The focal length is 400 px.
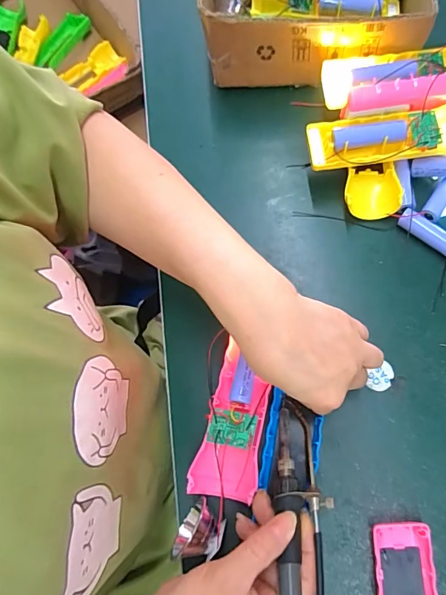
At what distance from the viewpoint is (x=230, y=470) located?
0.317 meters

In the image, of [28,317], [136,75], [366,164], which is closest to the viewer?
[28,317]

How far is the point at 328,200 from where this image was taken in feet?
1.254

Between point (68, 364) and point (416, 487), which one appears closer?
point (68, 364)

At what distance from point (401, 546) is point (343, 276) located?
22.5cm

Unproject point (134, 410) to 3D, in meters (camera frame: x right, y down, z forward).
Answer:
(-0.053, 0.077, 0.283)

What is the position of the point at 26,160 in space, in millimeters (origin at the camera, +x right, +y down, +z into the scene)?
(-106, -77, 264)

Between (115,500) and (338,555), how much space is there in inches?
6.80

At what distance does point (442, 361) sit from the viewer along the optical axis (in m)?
0.315

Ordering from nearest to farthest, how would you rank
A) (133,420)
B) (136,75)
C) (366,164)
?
(133,420), (366,164), (136,75)

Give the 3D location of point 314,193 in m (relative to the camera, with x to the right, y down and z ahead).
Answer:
(0.097, -0.100, 0.388)

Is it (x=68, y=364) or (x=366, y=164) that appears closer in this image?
(x=68, y=364)

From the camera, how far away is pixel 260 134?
1.383ft

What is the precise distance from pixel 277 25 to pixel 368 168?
14.6 cm

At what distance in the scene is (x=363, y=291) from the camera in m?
0.348

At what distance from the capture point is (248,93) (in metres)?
0.438

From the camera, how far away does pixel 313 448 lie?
298 mm

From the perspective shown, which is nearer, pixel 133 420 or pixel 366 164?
pixel 133 420

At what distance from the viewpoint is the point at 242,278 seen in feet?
0.784

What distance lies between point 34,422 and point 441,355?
0.298 m

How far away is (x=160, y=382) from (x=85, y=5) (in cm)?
66.0

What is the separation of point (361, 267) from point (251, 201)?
123 mm

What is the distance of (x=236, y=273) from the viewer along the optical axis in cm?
24.1
